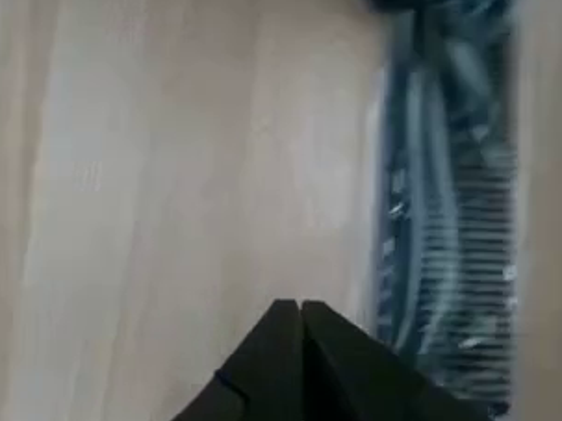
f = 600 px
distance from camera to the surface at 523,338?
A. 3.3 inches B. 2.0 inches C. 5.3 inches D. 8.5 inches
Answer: C. 5.3 inches
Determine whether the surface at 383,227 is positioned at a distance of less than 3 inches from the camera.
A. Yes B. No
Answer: B. No
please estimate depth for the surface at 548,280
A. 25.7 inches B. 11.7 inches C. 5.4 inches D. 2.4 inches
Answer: C. 5.4 inches
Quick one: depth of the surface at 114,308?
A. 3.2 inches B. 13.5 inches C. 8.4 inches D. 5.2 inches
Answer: D. 5.2 inches
